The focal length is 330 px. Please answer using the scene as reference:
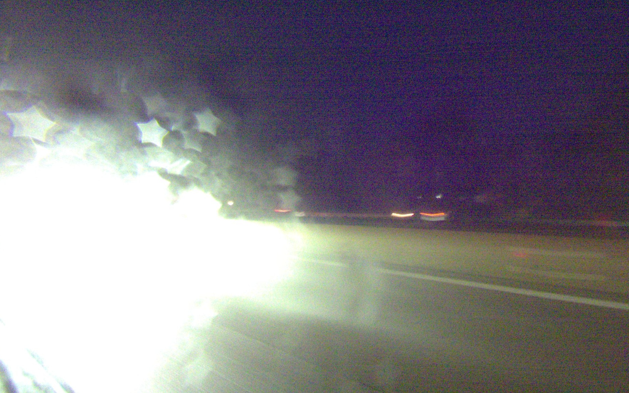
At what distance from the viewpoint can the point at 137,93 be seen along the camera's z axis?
1.23 metres

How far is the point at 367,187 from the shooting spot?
164ft

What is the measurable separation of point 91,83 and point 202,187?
2.28 m

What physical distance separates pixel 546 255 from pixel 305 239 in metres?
5.56

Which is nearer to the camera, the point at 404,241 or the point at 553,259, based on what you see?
the point at 553,259

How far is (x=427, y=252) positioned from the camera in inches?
282

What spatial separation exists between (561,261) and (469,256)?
1.44m

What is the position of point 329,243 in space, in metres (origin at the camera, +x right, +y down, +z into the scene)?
(0.40, 1.22, 8.86)

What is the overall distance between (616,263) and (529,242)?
3.77 feet

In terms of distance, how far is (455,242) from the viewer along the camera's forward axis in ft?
22.3

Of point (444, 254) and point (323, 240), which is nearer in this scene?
point (444, 254)

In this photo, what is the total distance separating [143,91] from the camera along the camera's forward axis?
129 centimetres

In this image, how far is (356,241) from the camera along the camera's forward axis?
8.30 meters

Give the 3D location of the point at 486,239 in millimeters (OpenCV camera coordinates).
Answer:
(3291, 806, 6440)

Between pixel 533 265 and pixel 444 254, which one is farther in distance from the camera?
pixel 444 254

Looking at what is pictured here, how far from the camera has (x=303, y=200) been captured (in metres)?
36.2

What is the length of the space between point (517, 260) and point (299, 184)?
3059cm

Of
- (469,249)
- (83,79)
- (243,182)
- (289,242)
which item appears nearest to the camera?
(83,79)

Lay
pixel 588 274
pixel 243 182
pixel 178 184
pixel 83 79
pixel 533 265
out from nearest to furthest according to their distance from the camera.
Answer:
pixel 83 79 < pixel 243 182 < pixel 178 184 < pixel 588 274 < pixel 533 265

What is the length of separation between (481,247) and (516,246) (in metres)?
0.59

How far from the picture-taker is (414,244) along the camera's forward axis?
290 inches

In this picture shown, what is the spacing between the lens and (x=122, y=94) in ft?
3.95

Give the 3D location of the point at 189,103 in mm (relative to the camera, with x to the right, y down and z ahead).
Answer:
(-574, -415, 1512)
